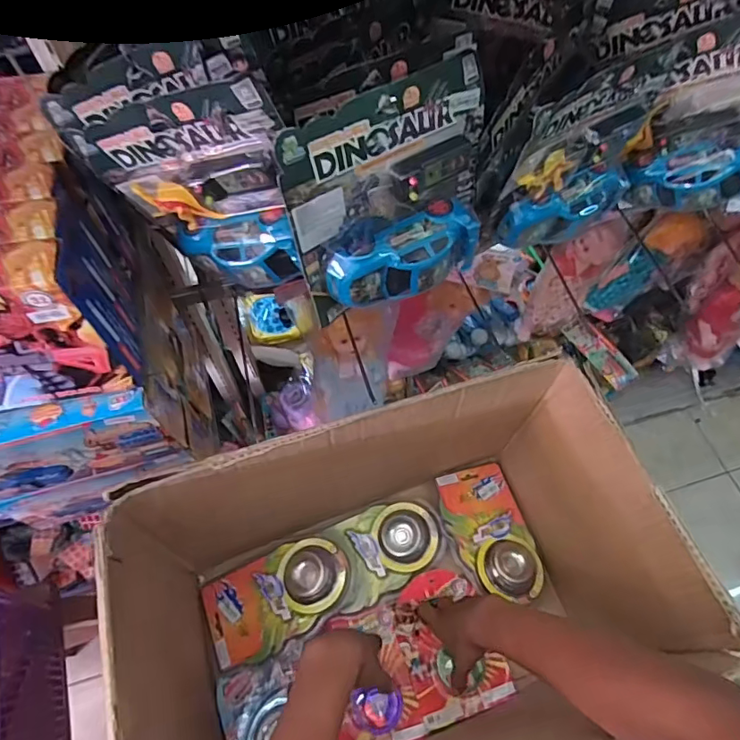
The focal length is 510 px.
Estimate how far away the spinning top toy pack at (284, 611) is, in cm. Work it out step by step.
Edges: (210, 634), (349, 564)
Real size ≈ 19.5 cm
Apparent size = √((349 - 210)² + (634 - 564)²) = 156 px
Distance from the camera = focal length × real size / apparent size = 510 × 19.5 / 156 = 63.8 cm
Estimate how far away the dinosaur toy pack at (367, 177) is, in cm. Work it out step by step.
Edges: (473, 48), (314, 291)
Real size ≈ 26.3 cm
Apparent size = √((473 - 314)² + (291 - 48)²) = 290 px
Distance from the camera = focal length × real size / apparent size = 510 × 26.3 / 290 = 46.3 cm
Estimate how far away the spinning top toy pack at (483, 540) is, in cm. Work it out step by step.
Edges: (461, 470), (522, 603)
Real size ≈ 19.5 cm
Apparent size = √((522 - 461)² + (603 - 470)²) = 146 px
Distance from the camera = focal length × real size / apparent size = 510 × 19.5 / 146 = 68.1 cm
